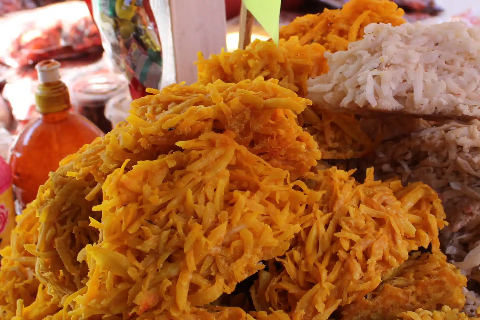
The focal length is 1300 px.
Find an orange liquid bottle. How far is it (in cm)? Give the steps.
Location: (47, 135)
Edges: (23, 207), (60, 66)
Size in pixels = √((60 − 23)² + (207 − 66)²) = 146 px
Real size ≈ 13.1 cm
Distance from the camera = focal length × real size ÷ size in pixels = 1300 × 13.1 ÷ 146 = 116.6 cm
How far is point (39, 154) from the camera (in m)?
1.170
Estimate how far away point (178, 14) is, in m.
1.139
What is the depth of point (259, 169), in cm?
80.9
